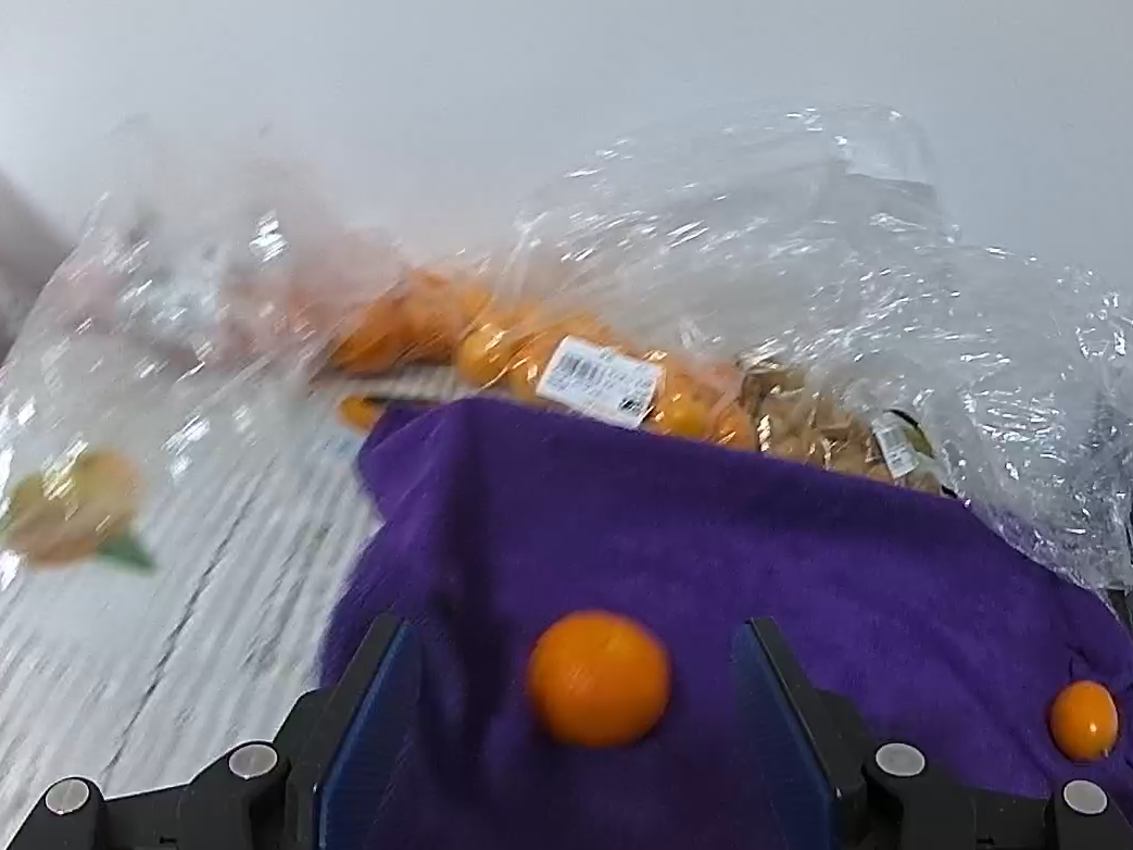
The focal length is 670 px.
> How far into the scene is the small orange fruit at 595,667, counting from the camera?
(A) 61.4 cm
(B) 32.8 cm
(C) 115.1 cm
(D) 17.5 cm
D
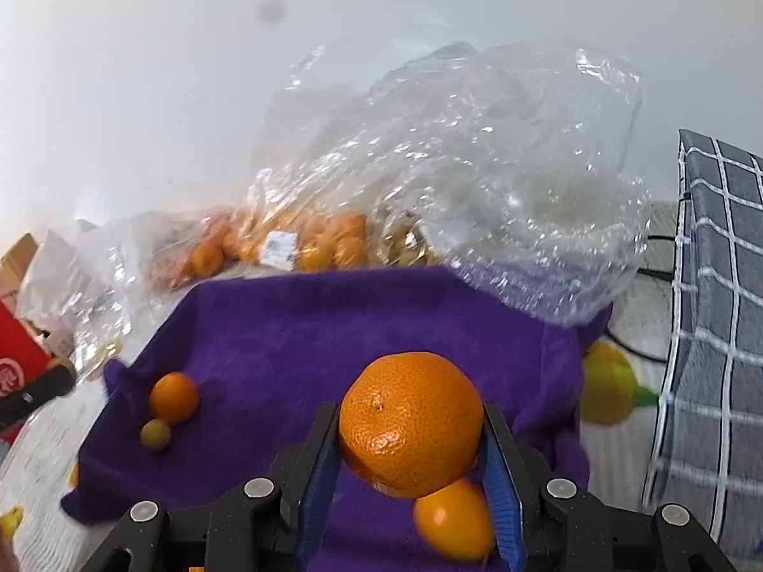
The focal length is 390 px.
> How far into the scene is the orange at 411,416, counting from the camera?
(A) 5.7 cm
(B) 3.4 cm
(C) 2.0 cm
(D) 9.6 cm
D
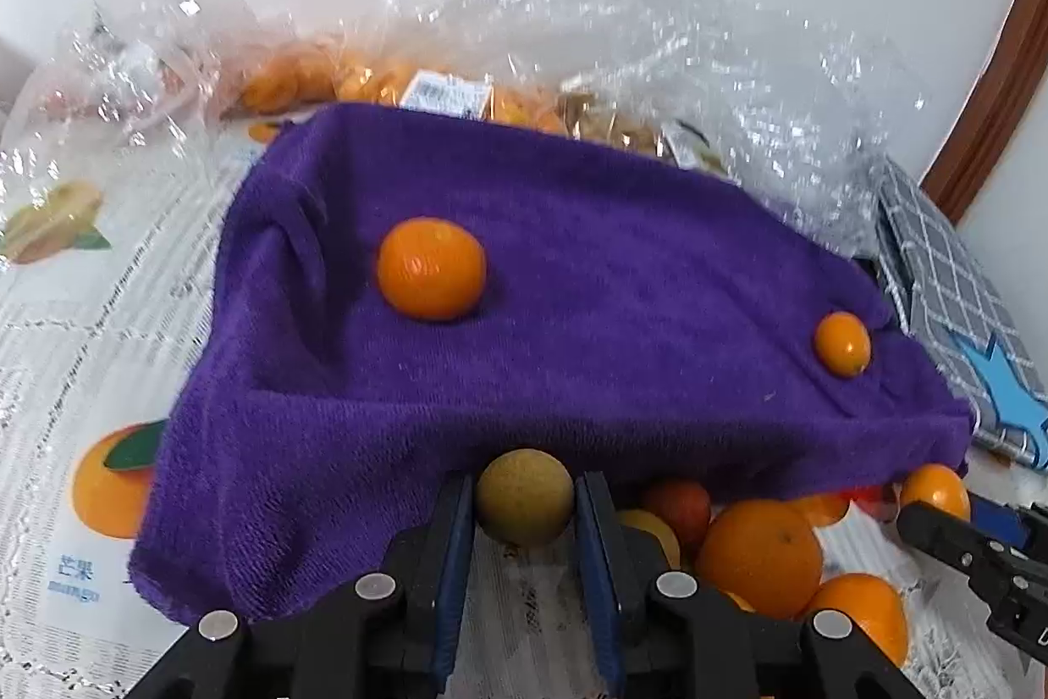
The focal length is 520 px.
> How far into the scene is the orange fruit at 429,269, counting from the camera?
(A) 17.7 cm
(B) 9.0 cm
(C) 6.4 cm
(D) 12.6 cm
A
